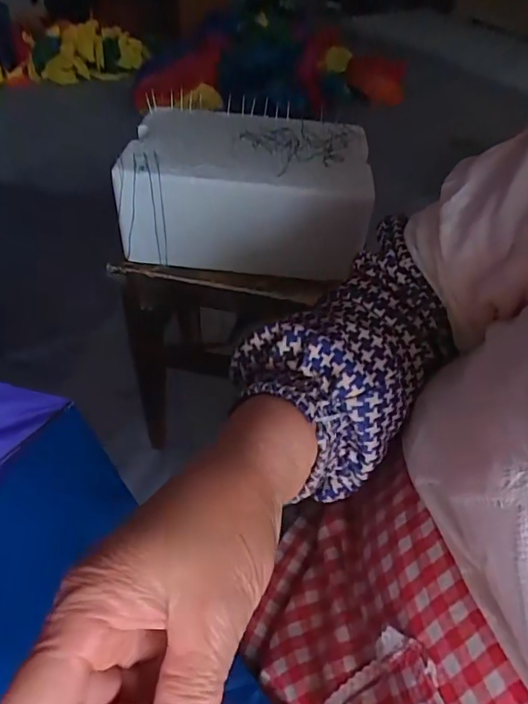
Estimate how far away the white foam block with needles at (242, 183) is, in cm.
65.3
